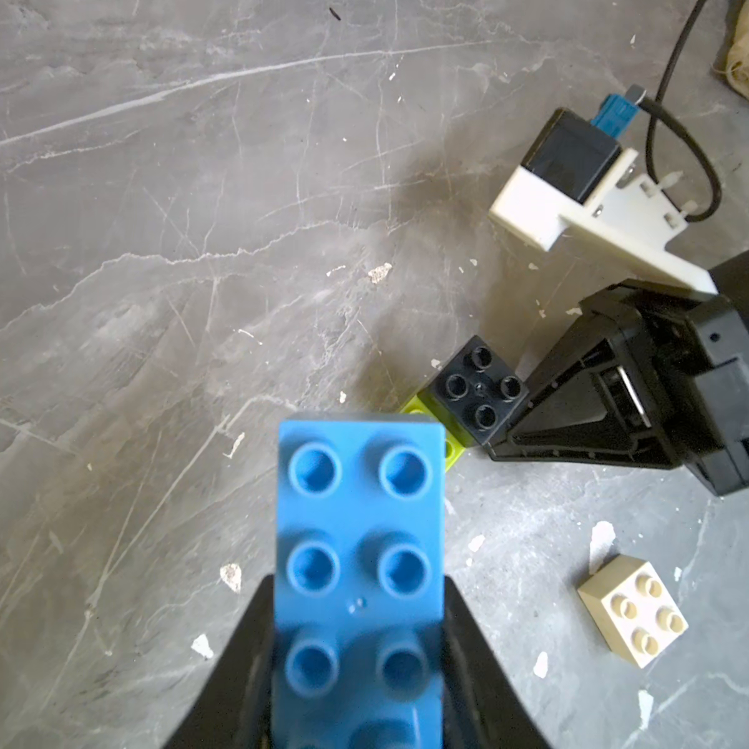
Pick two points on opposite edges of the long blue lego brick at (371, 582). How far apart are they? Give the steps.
Actual size ≈ 3.1 cm
Opposite edges: (275, 582), (443, 583)
Size in the image = sqrt((443 - 275)^2 + (583 - 582)^2) = 168 px
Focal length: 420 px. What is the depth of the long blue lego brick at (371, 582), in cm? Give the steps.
Distance from the camera = focal length * actual size / size in the image = 420 * 3.1 / 168 = 7.8 cm
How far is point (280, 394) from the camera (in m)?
0.221
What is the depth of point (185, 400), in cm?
21.6
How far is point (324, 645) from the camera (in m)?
0.072
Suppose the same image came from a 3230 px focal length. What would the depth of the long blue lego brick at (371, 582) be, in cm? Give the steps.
Distance from the camera = focal length * actual size / size in the image = 3230 * 3.1 / 168 = 59.6 cm
